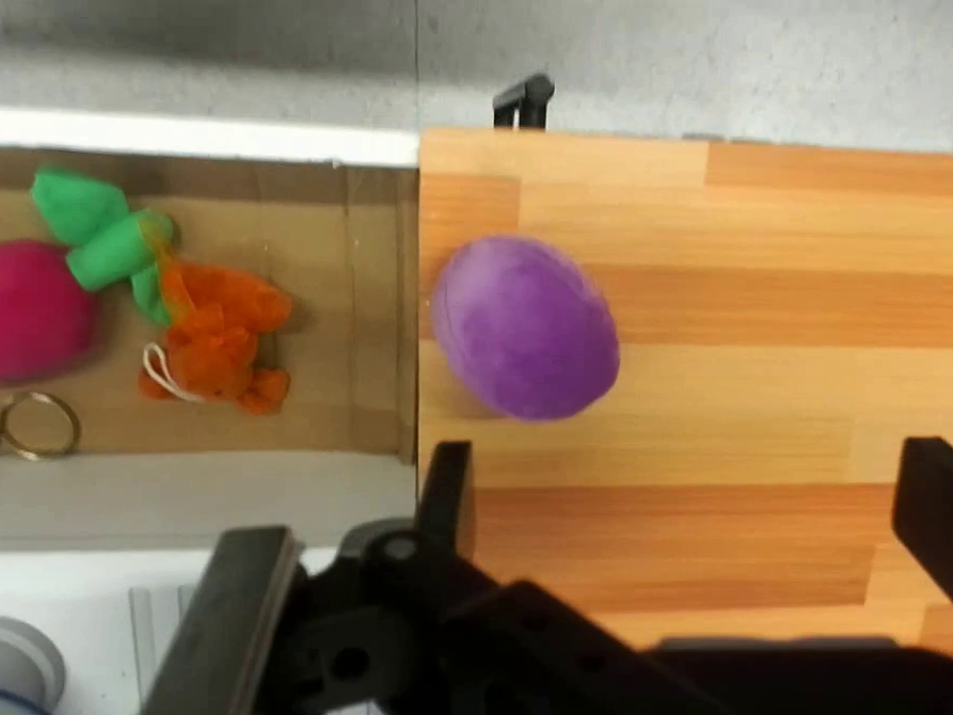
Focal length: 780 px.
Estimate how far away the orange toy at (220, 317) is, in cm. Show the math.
Actual size ≈ 6.1 cm
Endpoints: (212, 399), (225, 268)
Size in pixels = sqrt((225 - 212)^2 + (399 - 268)^2) = 132 px
Distance from the camera = focal length * actual size / size in pixels = 780 * 6.1 / 132 = 36.0 cm
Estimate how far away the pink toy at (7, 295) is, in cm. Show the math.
Actual size ≈ 6.2 cm
Endpoints: (2, 242), (17, 381)
Size in pixels = sqrt((17 - 2)^2 + (381 - 242)^2) = 140 px
Distance from the camera = focal length * actual size / size in pixels = 780 * 6.2 / 140 = 34.5 cm
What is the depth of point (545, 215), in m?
0.288
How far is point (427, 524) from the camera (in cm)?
12.4
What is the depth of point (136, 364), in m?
0.388
